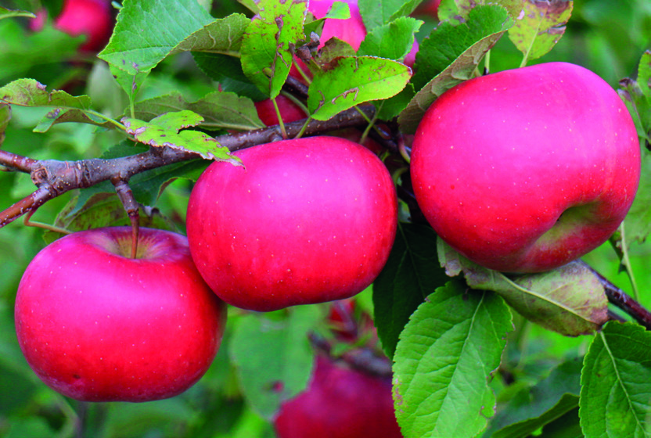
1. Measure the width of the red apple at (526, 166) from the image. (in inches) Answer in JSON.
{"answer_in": 3.0}
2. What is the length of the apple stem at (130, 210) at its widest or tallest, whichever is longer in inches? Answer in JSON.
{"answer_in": 1.1}
